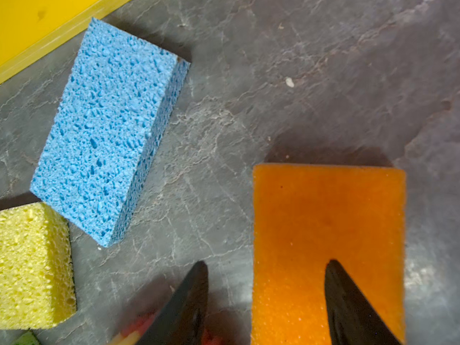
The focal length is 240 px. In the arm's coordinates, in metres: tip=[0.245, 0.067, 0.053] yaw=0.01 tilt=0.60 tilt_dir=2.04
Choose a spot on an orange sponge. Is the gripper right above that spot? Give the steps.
Orange sponge: pixel (327, 212)
Going straight down, the gripper lands at: (274, 250)
Error right in the image: about 0.025 m
Error up in the image: about 0.019 m
Image right, in the arm's axes = (cos(yaw), sin(yaw)) = (cos(0.01), sin(0.01)) = (1.000, 0.010)
Image up, in the arm's axes = (-sin(yaw), cos(yaw)) = (-0.010, 1.000)
Move = error right * image right + error up * image up = 0.025 * (1.000, 0.010) + 0.019 * (-0.010, 1.000) = (0.025, 0.019) m
Target = tip + move = (0.245, 0.067) + (0.025, 0.019) = (0.270, 0.086) m
Distance to move = sqrt(0.025^2 + 0.019^2) = 0.031 m
Lined up (within 0.02 m)? 0.031 >= 0.02, so no
